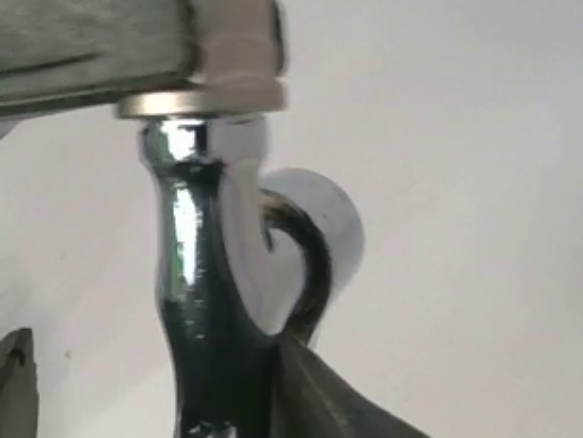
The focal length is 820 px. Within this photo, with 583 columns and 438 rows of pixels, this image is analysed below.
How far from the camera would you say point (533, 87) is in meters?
0.471

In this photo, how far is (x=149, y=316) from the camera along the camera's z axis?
1.597ft

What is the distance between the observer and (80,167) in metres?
0.585

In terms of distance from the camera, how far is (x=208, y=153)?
116 mm

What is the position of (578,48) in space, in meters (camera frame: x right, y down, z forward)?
(0.152, -0.092, 0.474)

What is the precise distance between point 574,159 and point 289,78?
19.2 centimetres

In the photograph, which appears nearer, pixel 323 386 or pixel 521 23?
pixel 323 386

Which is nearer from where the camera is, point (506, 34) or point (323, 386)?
point (323, 386)

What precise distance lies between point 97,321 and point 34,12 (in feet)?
1.346

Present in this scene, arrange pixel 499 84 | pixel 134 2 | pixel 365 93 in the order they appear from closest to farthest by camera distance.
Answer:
pixel 134 2, pixel 499 84, pixel 365 93

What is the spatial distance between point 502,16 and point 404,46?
0.058 m

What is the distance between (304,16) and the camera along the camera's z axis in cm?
57.5

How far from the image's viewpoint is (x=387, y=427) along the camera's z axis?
10.2 centimetres

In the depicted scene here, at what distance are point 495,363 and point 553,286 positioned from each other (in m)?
0.046

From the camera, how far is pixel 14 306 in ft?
1.757

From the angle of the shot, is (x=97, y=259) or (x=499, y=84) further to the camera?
(x=97, y=259)

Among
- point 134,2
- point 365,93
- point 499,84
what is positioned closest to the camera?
point 134,2

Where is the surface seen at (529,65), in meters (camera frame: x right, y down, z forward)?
(0.128, -0.084, 0.480)

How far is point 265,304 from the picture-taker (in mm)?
124

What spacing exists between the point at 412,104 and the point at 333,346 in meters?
0.156

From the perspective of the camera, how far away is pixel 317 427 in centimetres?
10.3

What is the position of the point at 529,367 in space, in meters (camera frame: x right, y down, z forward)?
(0.106, 0.068, 0.389)

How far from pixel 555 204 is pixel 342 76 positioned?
166 mm
